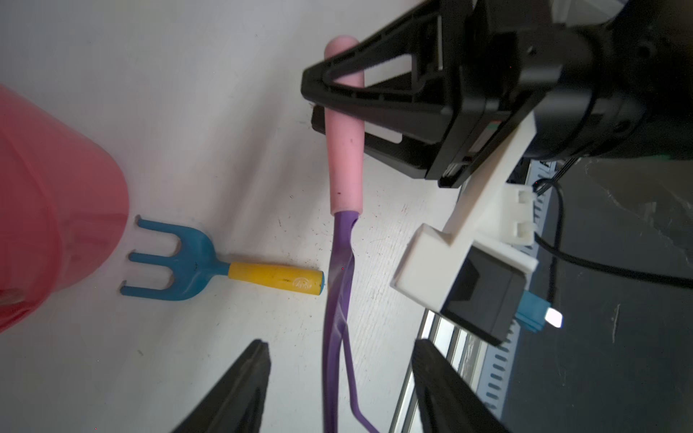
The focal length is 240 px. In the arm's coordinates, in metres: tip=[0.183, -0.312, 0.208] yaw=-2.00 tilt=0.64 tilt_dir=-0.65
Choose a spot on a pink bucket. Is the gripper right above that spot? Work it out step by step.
Pink bucket: pixel (56, 205)
Where the gripper would land: (317, 286)
Gap right in the picture ≈ -0.165 m
Gap up in the picture ≈ 0.062 m
Picture right, in the arm's axes = (cos(yaw), sin(yaw)) = (cos(-2.00), sin(-2.00)) = (-0.416, -0.909)
Picture up, in the arm's axes = (-sin(yaw), cos(yaw)) = (0.909, -0.416)
Move = gap right × picture right + gap up × picture up = -0.165 × (-0.416, -0.909) + 0.062 × (0.909, -0.416) = (0.125, 0.124) m
Target = tip + move = (0.183, -0.312) + (0.125, 0.124) = (0.308, -0.188) m
Length of the move = √(0.125² + 0.124²) = 0.176 m
Lined up (within 0.02 m)? 0.176 ≥ 0.02, so no
